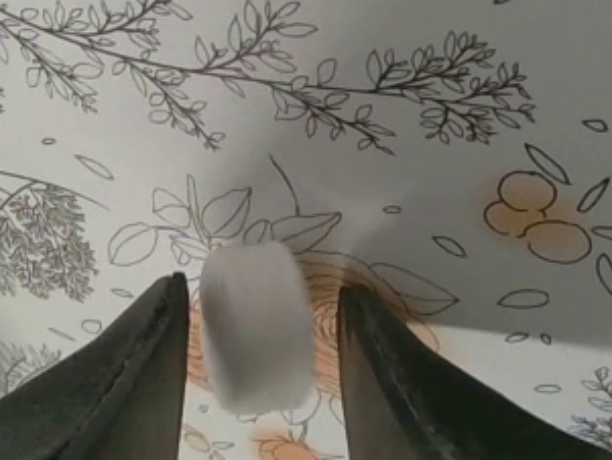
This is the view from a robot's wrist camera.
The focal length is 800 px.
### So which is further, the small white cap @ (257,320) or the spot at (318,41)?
the small white cap @ (257,320)

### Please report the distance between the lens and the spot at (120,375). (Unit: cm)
9.5 cm

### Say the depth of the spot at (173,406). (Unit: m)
0.126 m

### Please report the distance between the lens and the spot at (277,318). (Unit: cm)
14.9 cm

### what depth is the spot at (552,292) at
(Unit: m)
0.129 m

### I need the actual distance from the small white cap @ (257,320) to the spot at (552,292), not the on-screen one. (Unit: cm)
5.3 cm

